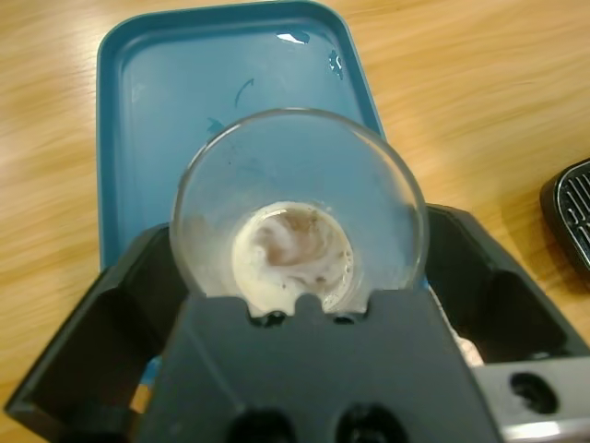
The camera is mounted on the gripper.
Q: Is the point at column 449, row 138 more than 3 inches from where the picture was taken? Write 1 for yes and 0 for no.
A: 1
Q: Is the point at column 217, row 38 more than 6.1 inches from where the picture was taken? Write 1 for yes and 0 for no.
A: 1
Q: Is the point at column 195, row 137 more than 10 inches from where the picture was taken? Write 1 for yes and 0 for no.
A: 0
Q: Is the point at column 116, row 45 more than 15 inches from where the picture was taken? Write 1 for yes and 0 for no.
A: 0
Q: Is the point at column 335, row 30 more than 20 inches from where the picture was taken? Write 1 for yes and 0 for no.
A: 0
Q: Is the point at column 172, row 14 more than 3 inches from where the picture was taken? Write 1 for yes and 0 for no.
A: 1
